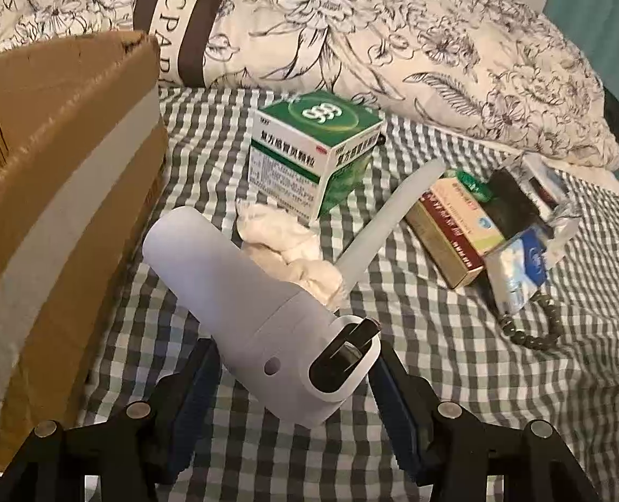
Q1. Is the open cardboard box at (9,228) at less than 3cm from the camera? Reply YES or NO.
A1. NO.

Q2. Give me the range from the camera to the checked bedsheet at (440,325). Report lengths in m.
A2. It's roughly 0.237m from the lens.

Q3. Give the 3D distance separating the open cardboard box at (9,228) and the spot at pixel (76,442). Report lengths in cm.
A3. It comes to 8.0cm.

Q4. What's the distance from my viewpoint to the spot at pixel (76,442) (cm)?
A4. It's about 5.7cm away.

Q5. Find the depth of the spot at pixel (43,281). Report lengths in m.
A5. About 0.107m from the camera.

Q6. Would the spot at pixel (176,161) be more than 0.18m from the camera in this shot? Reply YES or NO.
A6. YES.

